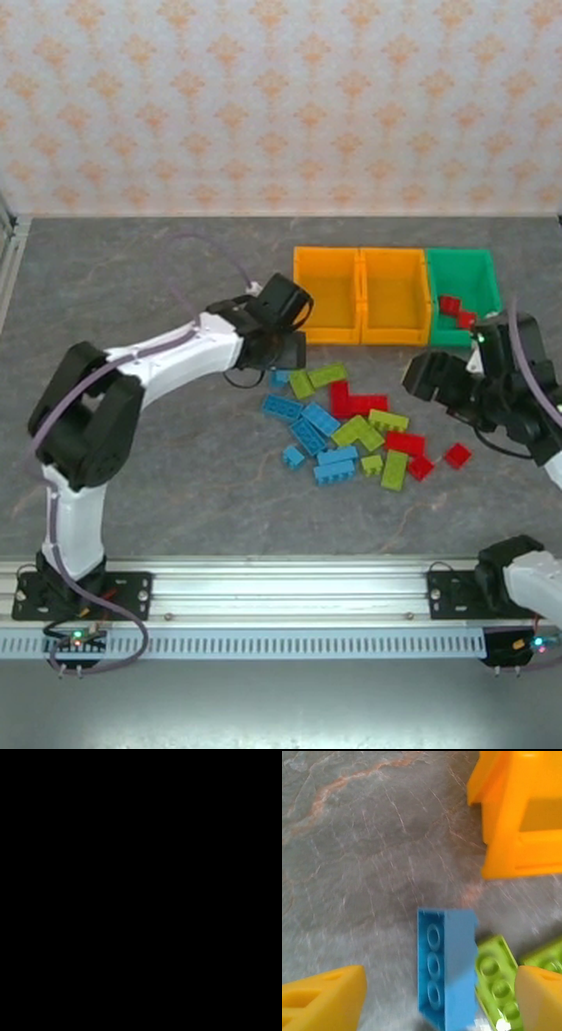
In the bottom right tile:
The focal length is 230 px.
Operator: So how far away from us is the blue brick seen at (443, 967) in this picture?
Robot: About 0.121 m.
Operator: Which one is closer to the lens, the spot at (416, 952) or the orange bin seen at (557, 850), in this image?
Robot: The orange bin seen at (557, 850).
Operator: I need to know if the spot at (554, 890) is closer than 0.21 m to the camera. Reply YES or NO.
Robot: YES.
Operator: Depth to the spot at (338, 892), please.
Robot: About 0.148 m.
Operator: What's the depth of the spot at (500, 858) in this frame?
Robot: About 0.111 m.
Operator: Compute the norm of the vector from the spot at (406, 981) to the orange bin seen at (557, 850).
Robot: About 0.117 m.
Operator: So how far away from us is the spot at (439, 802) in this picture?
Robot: About 0.152 m.
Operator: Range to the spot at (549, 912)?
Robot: About 0.153 m.
